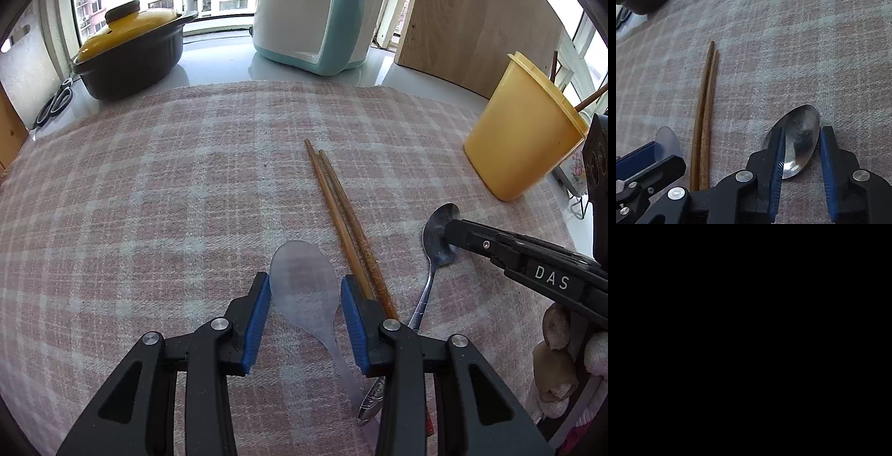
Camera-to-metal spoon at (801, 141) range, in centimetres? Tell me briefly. It's 12.6 cm away.
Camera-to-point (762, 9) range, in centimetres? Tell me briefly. It's 19.0 cm away.
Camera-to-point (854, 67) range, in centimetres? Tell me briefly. It's 12.7 cm away.
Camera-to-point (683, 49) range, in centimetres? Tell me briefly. It's 24.2 cm away.
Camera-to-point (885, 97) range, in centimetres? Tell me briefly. It's 11.2 cm away.
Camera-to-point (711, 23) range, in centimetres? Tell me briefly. It's 22.7 cm away.
